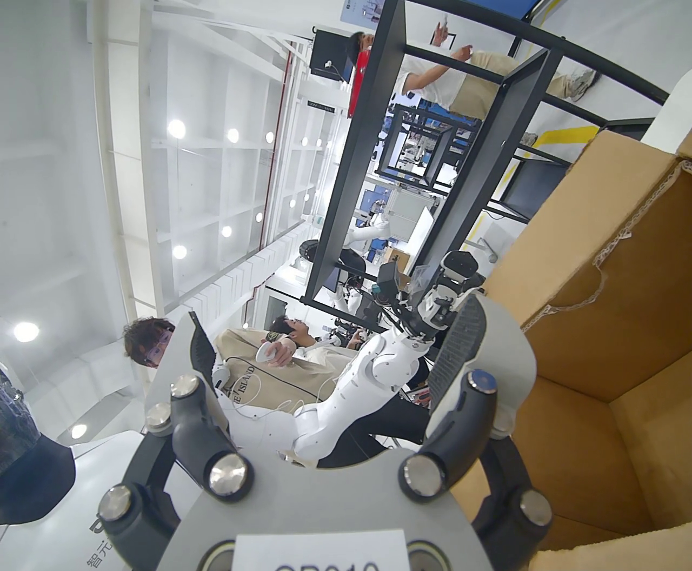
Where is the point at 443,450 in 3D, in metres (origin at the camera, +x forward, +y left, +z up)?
(0.062, -0.026, -0.038)

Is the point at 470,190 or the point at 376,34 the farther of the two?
the point at 470,190

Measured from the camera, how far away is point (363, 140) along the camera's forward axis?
2.228 ft

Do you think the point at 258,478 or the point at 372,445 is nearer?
the point at 258,478

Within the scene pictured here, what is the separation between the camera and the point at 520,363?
3.06 inches

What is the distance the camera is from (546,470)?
208 millimetres

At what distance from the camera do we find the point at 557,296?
0.231 metres

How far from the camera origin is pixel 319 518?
56mm

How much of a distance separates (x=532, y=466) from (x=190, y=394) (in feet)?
0.893

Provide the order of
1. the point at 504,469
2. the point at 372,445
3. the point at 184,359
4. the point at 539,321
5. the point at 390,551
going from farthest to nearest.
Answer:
the point at 372,445 > the point at 539,321 > the point at 184,359 > the point at 504,469 > the point at 390,551

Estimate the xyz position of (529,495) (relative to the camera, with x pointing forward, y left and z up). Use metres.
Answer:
(0.066, -0.053, -0.054)

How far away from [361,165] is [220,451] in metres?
0.837

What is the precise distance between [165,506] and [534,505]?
0.322ft

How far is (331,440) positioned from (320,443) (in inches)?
1.01

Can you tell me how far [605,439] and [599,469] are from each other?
0.043m

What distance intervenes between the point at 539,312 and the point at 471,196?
1.576ft

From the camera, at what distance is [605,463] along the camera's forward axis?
22.2 cm

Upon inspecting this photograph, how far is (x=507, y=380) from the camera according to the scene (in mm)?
77

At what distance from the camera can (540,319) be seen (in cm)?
24.9

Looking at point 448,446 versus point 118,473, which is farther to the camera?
point 118,473

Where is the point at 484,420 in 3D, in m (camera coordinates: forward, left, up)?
(0.066, -0.039, -0.033)

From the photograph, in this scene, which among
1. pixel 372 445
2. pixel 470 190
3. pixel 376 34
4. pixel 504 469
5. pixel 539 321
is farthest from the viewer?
pixel 372 445

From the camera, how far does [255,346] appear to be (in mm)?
955
